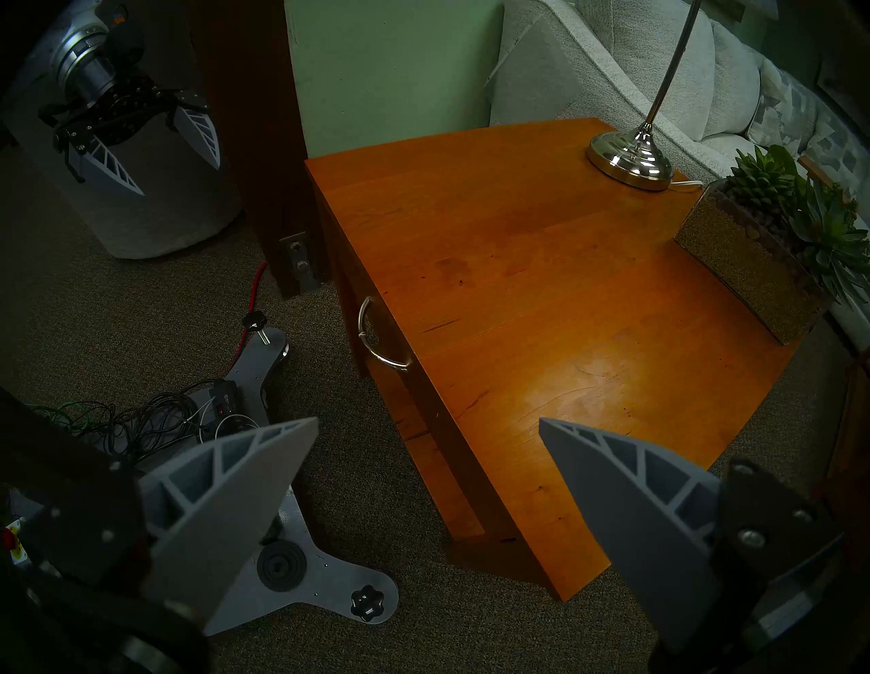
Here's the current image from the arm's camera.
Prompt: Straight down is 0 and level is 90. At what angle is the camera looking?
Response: About 34 degrees.

